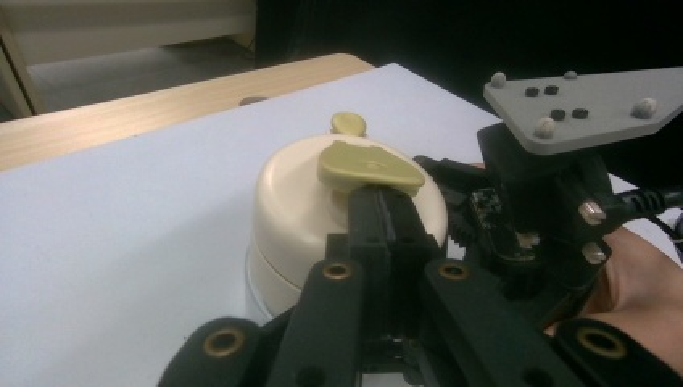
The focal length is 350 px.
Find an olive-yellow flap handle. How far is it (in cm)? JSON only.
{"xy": [369, 165], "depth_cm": 10.6}
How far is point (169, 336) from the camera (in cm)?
19.3
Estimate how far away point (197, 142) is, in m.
0.32
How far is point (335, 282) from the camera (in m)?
0.07
